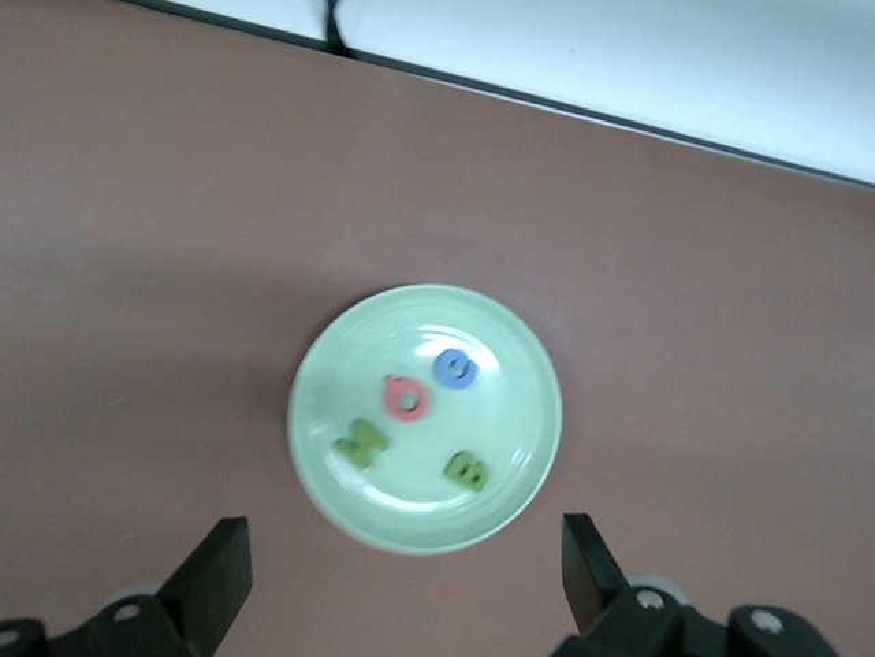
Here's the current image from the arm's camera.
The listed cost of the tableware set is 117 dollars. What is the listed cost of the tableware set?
117 dollars
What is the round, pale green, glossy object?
It is a plate.
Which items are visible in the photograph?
A plate, four small letter-shaped pieces and two black gripper fingers
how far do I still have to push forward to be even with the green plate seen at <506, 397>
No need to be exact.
24 cm.
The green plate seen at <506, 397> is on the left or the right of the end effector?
Right.
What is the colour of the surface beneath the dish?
Pinkish brown
